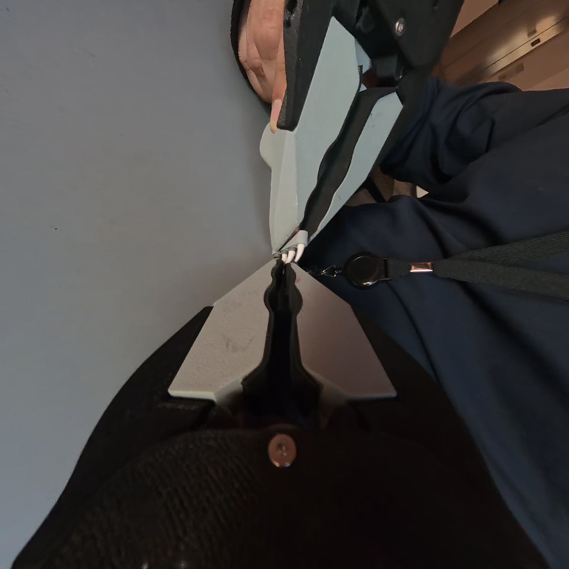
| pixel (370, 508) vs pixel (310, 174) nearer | Pixel (370, 508) |
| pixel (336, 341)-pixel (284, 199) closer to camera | Pixel (336, 341) |
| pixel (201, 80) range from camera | 15 centimetres |
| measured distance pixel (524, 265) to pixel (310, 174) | 16 centimetres |
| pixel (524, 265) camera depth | 17 centimetres |
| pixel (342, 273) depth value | 21 centimetres |
